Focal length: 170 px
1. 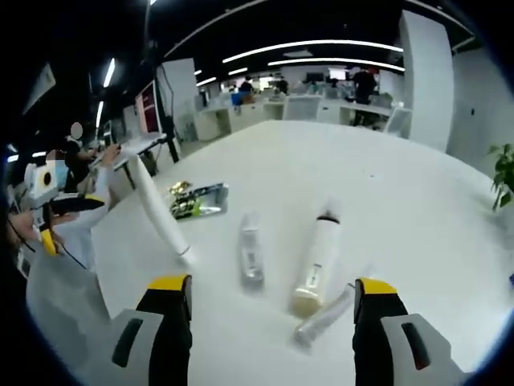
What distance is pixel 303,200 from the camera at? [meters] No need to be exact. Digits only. 0.3
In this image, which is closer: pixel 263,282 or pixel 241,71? pixel 263,282
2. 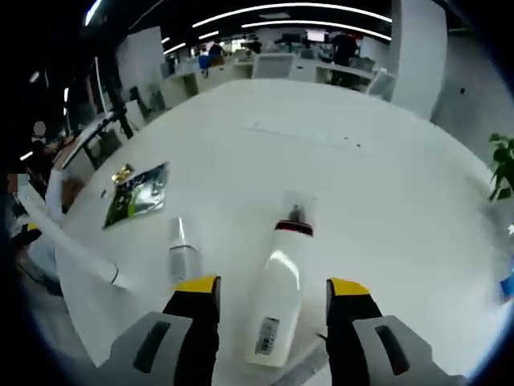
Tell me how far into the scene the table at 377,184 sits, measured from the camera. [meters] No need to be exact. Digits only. 0.2
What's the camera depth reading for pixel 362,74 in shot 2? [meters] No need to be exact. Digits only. 1.4
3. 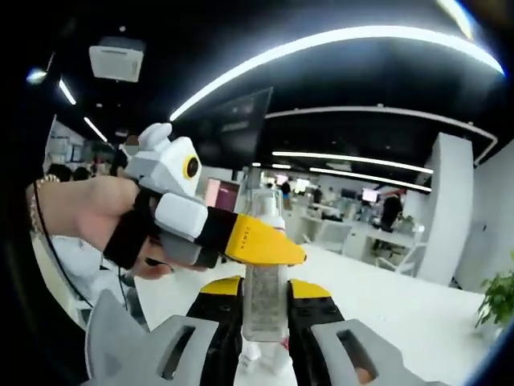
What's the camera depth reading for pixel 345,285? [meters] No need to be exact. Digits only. 0.7
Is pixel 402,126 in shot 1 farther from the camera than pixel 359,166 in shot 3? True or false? False
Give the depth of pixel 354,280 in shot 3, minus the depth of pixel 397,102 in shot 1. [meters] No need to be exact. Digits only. -2.1
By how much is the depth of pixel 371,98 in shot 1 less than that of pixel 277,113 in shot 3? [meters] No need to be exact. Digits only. 0.9
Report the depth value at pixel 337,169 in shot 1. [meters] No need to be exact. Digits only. 0.4
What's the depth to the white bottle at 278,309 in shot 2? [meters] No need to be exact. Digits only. 0.1
